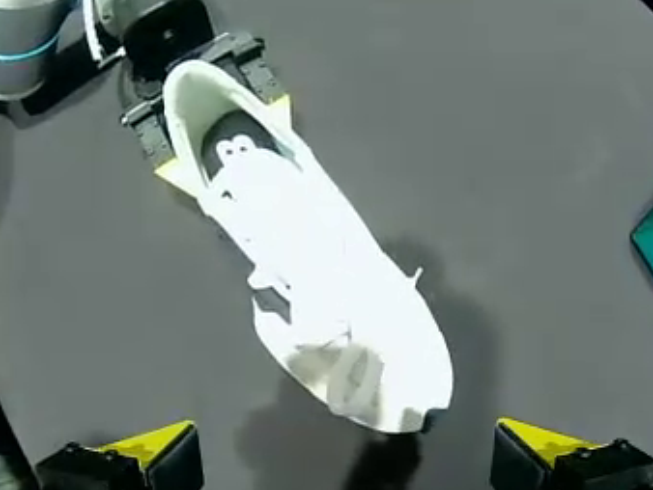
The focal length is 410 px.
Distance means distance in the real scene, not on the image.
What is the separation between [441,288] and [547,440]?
0.754 feet

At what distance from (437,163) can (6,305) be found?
17.85 inches

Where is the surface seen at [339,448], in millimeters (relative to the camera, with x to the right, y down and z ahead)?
(8, 156, 287)

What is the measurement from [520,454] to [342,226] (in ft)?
0.531

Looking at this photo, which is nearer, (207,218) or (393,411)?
(393,411)

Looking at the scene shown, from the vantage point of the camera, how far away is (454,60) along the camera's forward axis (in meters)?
0.367

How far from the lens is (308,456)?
0.286m

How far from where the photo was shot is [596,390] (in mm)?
280

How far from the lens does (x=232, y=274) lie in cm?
32.6

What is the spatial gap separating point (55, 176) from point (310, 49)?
0.297 meters

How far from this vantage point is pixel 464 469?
27.5 centimetres

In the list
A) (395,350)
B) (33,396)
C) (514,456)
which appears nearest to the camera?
(514,456)

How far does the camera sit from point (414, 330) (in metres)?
0.234

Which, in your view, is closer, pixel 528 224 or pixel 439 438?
pixel 439 438

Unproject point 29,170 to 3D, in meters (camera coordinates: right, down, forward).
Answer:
(-0.336, -0.092, 0.371)

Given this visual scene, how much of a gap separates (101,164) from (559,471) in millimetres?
425

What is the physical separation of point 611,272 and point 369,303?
244mm

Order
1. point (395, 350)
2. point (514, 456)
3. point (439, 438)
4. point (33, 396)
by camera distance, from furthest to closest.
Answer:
point (33, 396)
point (439, 438)
point (395, 350)
point (514, 456)

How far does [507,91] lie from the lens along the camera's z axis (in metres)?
0.356

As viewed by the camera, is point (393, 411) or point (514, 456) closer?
point (514, 456)

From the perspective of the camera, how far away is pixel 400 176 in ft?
1.111

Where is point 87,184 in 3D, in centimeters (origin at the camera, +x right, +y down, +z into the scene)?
(-23.9, -6.5, 35.9)

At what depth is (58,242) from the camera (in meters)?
0.346
